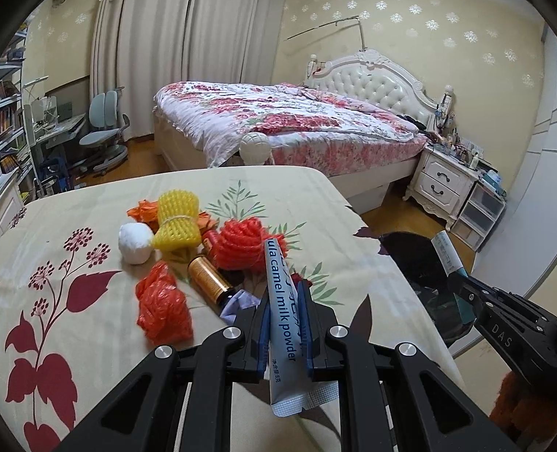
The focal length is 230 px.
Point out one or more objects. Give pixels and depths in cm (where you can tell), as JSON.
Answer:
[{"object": "crumpled orange plastic bag", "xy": [163, 303], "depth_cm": 14.6}, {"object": "red foam net", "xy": [243, 245]}, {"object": "floral tablecloth", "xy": [64, 281]}, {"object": "yellow foam net", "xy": [178, 221]}]

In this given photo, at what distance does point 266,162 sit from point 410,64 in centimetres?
221.8

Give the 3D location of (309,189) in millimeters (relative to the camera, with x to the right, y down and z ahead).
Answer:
(55, -66, 400)

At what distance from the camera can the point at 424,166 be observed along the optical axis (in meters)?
1.549

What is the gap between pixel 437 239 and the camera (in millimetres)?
185

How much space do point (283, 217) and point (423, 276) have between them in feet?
1.307

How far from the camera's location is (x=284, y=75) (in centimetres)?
288.8

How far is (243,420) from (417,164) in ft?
6.814

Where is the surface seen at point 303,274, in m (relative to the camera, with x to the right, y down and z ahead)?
(0.027, 0.053, 0.244)

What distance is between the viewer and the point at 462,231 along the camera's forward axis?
1.448 m

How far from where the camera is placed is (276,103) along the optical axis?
1.152 metres

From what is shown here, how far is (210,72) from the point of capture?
228.8 centimetres

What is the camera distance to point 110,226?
0.863 feet

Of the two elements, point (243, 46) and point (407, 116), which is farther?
point (243, 46)

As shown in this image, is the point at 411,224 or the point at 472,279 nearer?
the point at 472,279

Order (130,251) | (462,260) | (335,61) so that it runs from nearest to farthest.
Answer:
(130,251), (462,260), (335,61)

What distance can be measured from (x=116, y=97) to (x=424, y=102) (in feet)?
9.851

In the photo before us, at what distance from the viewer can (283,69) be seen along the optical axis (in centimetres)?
283.5
